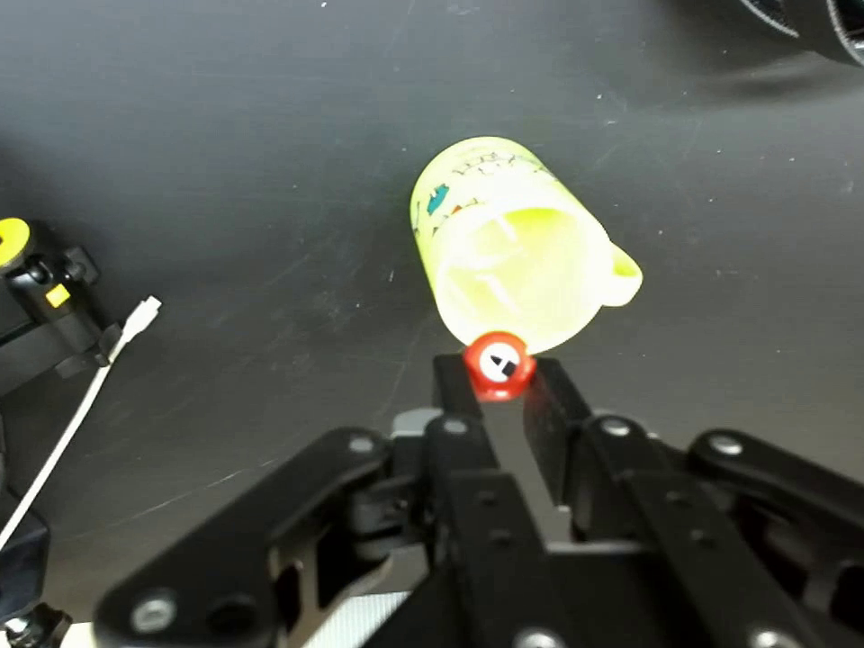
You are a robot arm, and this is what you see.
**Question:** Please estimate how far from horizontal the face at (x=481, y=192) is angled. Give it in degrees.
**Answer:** about 89 deg

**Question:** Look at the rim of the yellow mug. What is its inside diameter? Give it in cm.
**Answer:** about 8.0 centimetres

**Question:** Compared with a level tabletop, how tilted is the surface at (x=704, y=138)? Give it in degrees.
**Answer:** about 0 deg

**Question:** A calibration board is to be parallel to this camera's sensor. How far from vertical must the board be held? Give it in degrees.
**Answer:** about 55 deg

